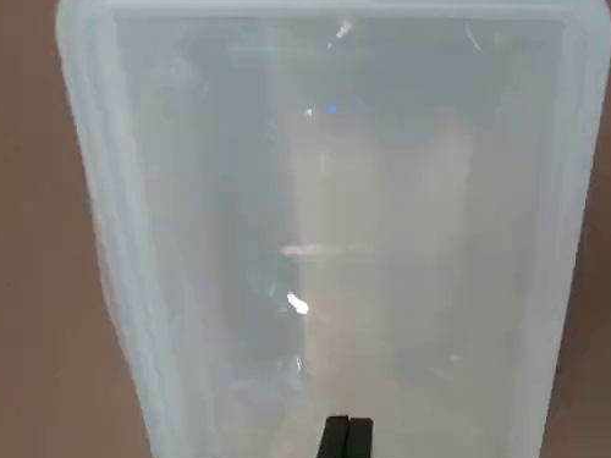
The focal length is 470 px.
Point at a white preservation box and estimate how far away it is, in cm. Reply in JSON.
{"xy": [339, 166], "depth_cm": 23.9}
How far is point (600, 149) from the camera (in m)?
0.261
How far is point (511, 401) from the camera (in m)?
0.295
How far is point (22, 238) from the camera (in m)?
0.268
